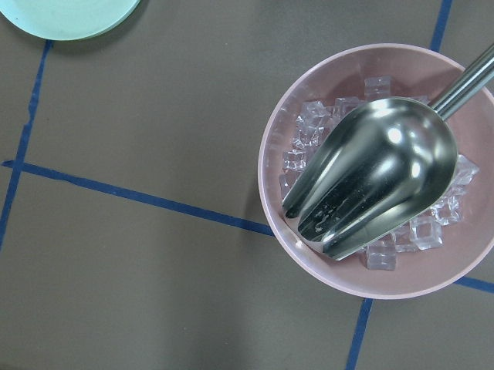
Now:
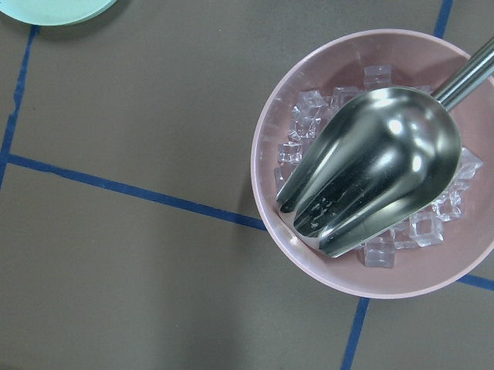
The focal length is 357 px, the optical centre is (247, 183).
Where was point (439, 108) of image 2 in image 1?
[436, 117]
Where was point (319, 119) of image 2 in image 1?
[322, 128]
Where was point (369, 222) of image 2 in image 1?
[370, 226]
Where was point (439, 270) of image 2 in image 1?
[439, 271]
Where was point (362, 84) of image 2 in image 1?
[363, 95]
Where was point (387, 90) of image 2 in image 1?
[386, 101]
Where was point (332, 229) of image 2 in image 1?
[335, 233]
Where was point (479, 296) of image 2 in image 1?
[478, 298]
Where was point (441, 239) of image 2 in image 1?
[440, 242]
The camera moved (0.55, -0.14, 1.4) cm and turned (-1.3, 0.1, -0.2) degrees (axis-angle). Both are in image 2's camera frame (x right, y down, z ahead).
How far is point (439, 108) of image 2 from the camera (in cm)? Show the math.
In image 1: (436, 117)
Lens distortion: small
Corrected for the turn = (436, 117) rotated by (1.3, -0.1, 0.2) degrees = (436, 109)
Disparity in x = 436 − 439 = -3 px, too small to triangulate
Depth by eye ≈ 25.2 cm
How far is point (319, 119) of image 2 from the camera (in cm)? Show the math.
In image 1: (322, 128)
Lens distortion: small
Corrected for the turn = (322, 128) rotated by (1.3, -0.1, 0.2) degrees = (322, 120)
Disparity in x = 322 − 319 = 3 px, too small to triangulate
Depth by eye ≈ 32.2 cm
